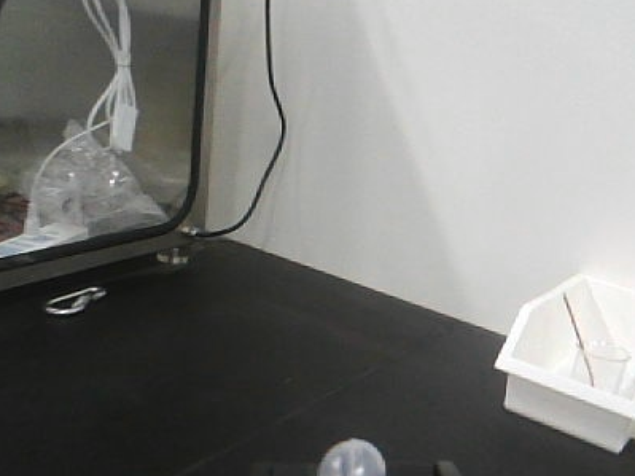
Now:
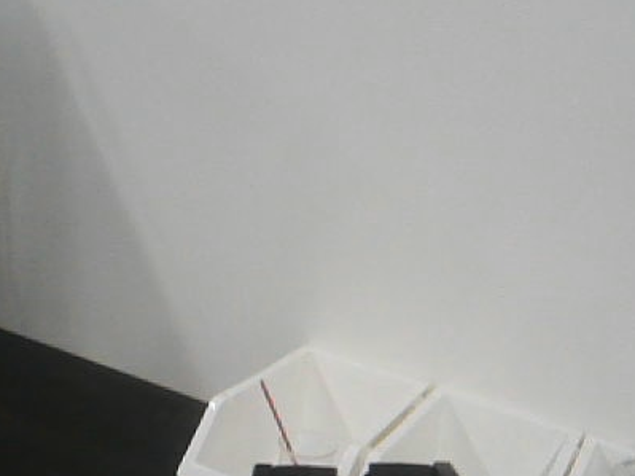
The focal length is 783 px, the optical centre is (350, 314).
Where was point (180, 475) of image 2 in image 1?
[498, 366]
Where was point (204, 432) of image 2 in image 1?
[518, 331]
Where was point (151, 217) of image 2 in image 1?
[437, 157]
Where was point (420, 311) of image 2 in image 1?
out of view
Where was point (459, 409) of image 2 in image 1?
out of view
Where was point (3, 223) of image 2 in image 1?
[295, 164]
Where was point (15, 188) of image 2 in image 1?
[309, 133]
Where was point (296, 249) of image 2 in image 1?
[579, 184]
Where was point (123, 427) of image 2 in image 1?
[413, 338]
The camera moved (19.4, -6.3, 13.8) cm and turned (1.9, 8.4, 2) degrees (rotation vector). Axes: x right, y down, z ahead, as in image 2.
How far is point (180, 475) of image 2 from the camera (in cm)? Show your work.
Same point in image 1: (498, 366)
Lens distortion: small
With the camera's turn undone = (498, 366) rotated by (-1.9, -8.4, -2) degrees = (384, 388)
Parallax in x = 384 - 180 = 204 px
Pixels from centre = 384 - 350 = 34 px
Depth = (focal length × move right - pixels from centre × move ahead) / parallax = (783 × 19.4 - 34 × 13.8) / 204 = (15190.2 - 469.2) / 204 = 14721 / 204 = 72.2 cm
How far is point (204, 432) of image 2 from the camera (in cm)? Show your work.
Same point in image 1: (518, 331)
Lens distortion: small
With the camera's turn undone = (518, 331) rotated by (-1.9, -8.4, -2) degrees = (402, 353)
Parallax in x = 402 - 204 = 198 px
Pixels from centre = 402 - 350 = 52 px
Depth = (focal length × move right - pixels from centre × move ahead) / parallax = (783 × 19.4 - 52 × 13.8) / 198 = (15190.2 - 717.6) / 198 = 14472.6 / 198 = 73.1 cm
